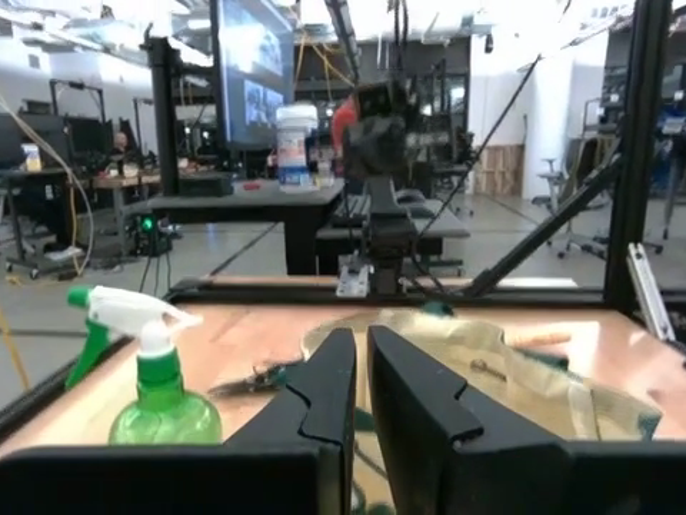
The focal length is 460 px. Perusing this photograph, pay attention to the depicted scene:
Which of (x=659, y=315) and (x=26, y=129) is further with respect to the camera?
(x=26, y=129)

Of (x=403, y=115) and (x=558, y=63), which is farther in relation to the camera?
(x=558, y=63)

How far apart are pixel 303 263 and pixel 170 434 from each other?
2.814ft

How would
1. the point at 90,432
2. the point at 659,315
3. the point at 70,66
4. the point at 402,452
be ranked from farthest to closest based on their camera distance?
the point at 70,66, the point at 659,315, the point at 90,432, the point at 402,452

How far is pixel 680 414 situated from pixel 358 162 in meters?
0.41

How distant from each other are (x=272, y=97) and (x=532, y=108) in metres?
4.60

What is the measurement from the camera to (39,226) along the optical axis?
435.7 centimetres

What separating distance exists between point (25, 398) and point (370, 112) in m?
0.50

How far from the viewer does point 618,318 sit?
71.0cm

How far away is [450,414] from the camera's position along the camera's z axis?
65 millimetres

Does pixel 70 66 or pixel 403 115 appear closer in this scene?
pixel 403 115

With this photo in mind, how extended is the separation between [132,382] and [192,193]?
722mm

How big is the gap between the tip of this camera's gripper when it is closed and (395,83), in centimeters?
50.2

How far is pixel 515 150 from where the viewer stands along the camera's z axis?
5.33 metres

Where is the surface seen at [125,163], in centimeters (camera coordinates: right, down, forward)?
(-241.4, -103.6, 496.4)

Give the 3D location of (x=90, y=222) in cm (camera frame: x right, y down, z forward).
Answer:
(-248.4, -34.5, 438.4)

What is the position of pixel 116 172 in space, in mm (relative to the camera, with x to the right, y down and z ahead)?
(-2409, -903, 4758)

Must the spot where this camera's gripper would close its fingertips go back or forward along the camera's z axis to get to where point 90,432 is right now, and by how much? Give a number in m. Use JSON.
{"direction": "forward", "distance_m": 0.308}

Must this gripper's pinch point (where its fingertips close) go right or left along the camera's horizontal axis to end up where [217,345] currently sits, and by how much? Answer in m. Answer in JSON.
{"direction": "left", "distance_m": 0.173}

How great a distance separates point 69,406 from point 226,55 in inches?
33.38

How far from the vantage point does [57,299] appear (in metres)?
3.49

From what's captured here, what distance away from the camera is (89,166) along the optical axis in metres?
4.47

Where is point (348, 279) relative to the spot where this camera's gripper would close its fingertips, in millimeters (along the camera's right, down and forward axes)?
(5, 19, 708)

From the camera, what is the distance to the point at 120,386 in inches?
19.77

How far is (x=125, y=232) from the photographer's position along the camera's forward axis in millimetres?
4523

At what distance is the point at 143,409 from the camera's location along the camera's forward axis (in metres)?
0.30

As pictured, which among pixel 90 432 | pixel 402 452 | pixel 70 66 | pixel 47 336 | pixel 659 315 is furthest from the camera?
pixel 70 66
